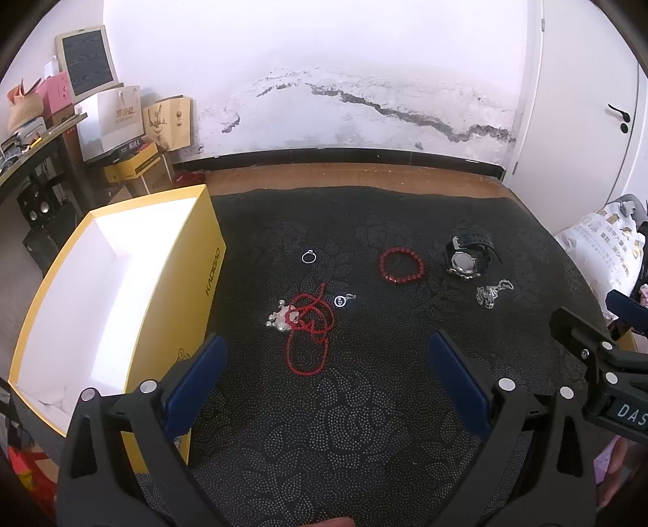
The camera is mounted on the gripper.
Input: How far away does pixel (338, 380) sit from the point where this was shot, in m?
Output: around 0.221 meters
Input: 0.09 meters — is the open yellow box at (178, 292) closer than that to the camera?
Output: no
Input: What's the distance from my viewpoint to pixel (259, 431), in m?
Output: around 0.183 meters
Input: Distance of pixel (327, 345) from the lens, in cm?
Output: around 24.7 centimeters
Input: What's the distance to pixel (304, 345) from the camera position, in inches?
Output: around 9.8 inches
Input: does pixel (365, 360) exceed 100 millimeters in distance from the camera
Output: yes
